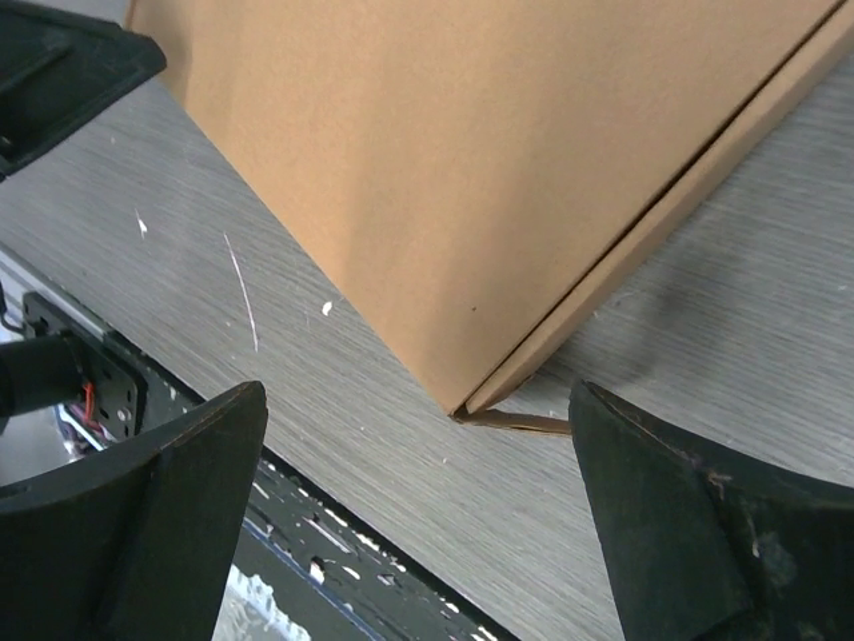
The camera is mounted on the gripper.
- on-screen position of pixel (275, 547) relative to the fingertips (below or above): Below.
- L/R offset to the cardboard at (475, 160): Right by 1.9 centimetres.
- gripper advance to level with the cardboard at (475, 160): 6.2 centimetres.
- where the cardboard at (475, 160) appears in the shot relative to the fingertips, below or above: Above.
